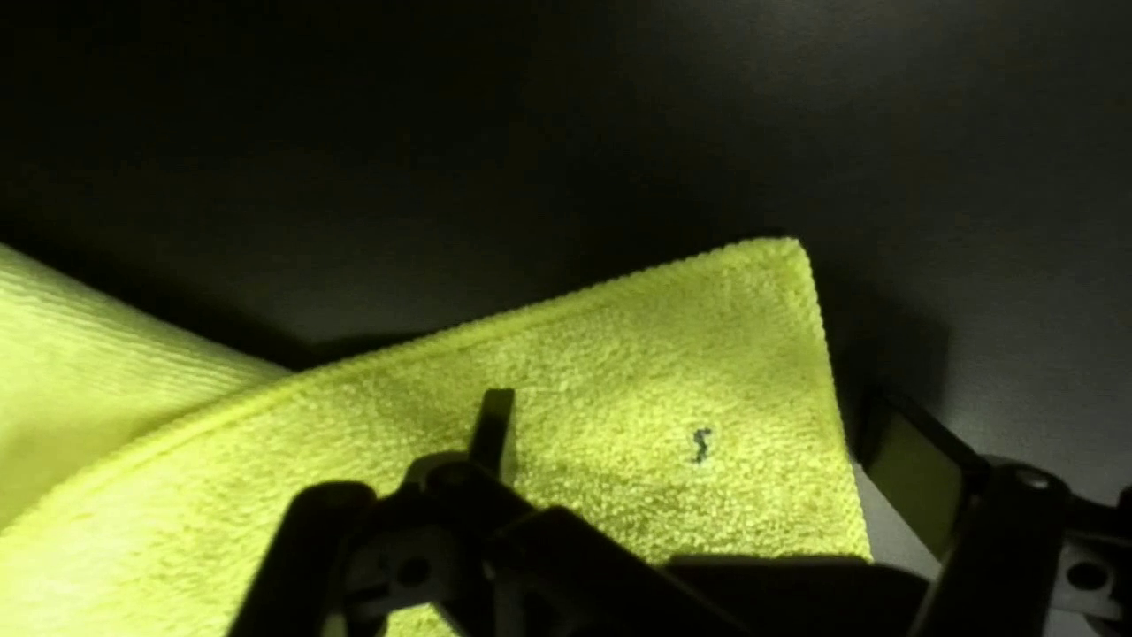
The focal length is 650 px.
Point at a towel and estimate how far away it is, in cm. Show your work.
Position in the image: (661, 365)
Edge pixels: (54, 488), (834, 395)
Size in the image = sqrt((834 - 54)^2 + (488 - 395)^2) = 786 px
Physical size ≈ 19.7 cm
Distance = focal length * physical size / size in the image = 650 * 19.7 / 786 = 16.3 cm
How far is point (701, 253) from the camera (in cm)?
15.4
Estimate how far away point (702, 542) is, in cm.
16.5
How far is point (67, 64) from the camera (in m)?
0.157
